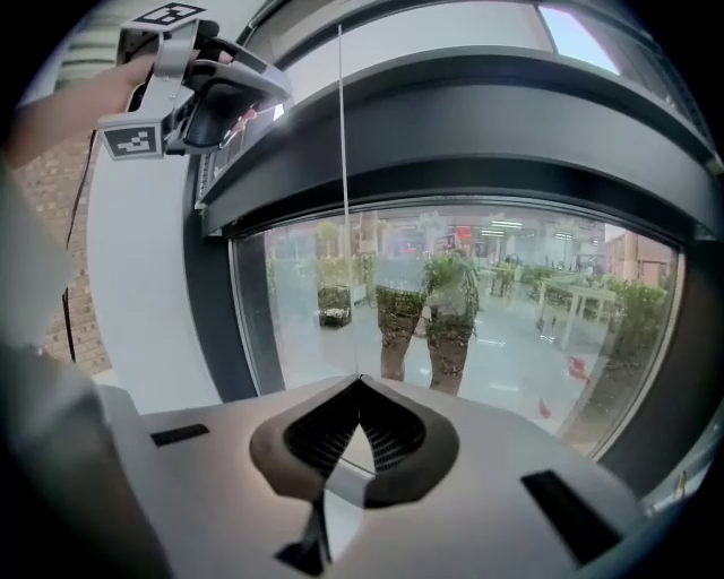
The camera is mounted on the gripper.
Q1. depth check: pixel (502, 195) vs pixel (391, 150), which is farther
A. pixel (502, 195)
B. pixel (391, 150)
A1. A

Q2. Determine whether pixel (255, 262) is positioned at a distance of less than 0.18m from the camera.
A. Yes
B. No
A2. B

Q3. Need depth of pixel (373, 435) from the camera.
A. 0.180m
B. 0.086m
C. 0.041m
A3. B

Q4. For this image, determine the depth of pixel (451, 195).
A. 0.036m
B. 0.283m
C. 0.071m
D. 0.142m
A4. D

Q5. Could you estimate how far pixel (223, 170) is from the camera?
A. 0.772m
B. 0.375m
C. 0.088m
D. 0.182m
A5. D

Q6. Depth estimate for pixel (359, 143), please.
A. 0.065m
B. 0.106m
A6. B

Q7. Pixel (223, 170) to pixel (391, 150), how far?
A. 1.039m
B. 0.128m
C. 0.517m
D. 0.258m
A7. D

